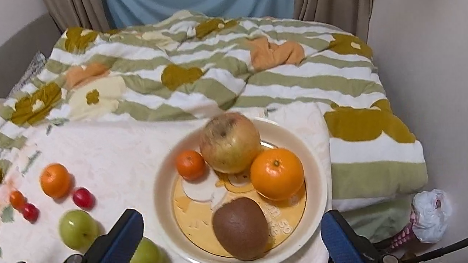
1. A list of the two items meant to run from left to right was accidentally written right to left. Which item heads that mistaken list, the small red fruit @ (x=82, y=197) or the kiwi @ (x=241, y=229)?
the kiwi
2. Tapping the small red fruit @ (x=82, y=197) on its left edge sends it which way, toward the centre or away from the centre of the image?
toward the centre
